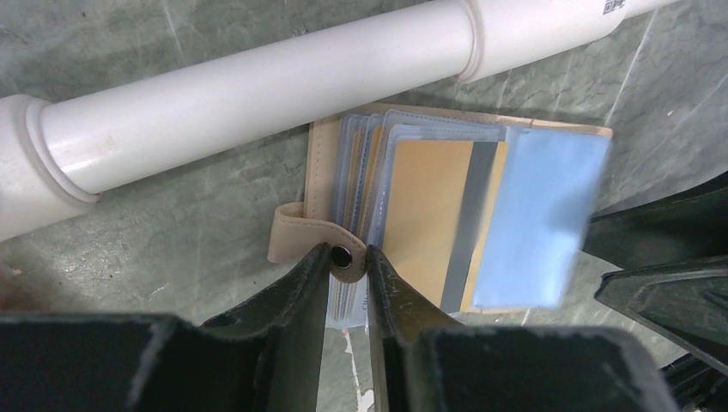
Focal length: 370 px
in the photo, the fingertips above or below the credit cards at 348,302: above
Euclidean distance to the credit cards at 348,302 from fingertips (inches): 1.0
